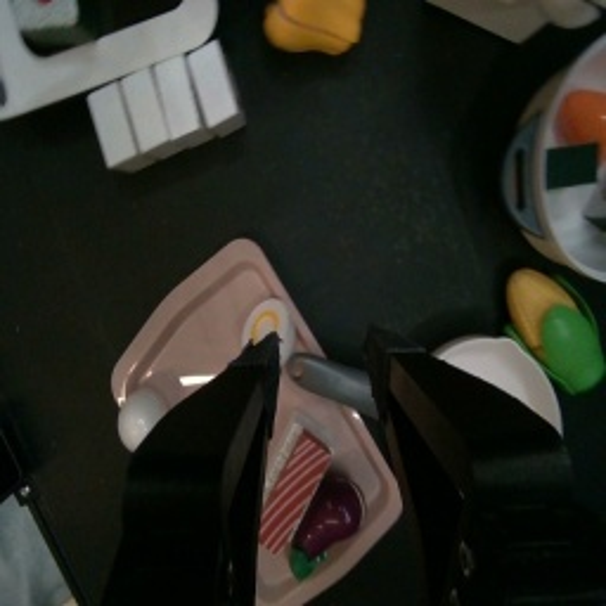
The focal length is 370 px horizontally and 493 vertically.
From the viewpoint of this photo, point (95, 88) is 25 cm away.
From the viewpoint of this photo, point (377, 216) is 28 cm away.
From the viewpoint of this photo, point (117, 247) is 30 cm away.
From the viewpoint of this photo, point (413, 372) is 10 cm away.
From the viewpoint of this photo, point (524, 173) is 23 cm away.
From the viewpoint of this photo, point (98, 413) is 32 cm away.
